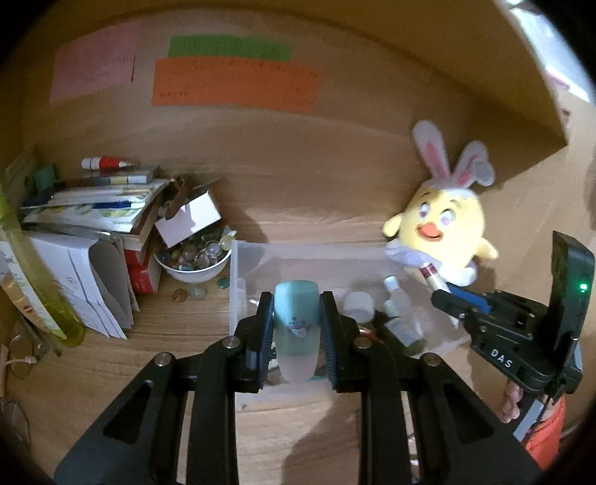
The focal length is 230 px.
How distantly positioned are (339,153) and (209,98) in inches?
7.66

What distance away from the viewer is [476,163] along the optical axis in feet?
0.959

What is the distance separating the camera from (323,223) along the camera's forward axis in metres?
0.383

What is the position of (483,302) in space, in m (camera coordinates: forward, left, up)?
(0.159, -0.177, -0.058)

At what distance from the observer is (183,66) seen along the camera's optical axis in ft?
0.596

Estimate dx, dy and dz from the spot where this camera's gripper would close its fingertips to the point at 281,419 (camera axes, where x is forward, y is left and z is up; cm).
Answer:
(4.0, 1.5, -13.6)

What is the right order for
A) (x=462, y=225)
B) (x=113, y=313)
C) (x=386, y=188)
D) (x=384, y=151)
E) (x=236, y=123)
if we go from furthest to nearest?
(x=386, y=188) > (x=384, y=151) > (x=462, y=225) > (x=236, y=123) > (x=113, y=313)

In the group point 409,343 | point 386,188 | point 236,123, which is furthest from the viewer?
point 386,188

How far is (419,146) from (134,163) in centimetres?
42.9

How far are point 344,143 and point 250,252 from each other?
201 millimetres

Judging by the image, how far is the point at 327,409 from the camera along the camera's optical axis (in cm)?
18.5

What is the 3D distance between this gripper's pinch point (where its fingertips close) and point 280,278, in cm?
16.0

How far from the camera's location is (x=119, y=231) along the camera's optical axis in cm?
14.6

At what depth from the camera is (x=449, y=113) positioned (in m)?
0.297

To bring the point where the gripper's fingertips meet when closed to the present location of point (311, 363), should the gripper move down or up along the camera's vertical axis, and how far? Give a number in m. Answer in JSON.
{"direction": "down", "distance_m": 0.034}

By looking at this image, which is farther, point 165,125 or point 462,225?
point 462,225

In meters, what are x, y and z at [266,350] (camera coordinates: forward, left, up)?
(0.077, 0.012, -0.040)

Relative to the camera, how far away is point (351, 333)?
0.269 feet

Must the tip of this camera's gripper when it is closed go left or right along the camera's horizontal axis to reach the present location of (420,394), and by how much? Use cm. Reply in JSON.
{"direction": "right", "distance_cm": 3.9}

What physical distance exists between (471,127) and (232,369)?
0.516m

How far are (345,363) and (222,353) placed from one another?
0.135ft

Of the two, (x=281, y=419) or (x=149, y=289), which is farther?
(x=149, y=289)

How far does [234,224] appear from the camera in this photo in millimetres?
335

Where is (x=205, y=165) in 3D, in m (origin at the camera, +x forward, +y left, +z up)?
(0.269, 0.119, 0.099)

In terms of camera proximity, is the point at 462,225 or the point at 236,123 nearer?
the point at 236,123

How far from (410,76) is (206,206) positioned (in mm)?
344

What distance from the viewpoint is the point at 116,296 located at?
0.570ft
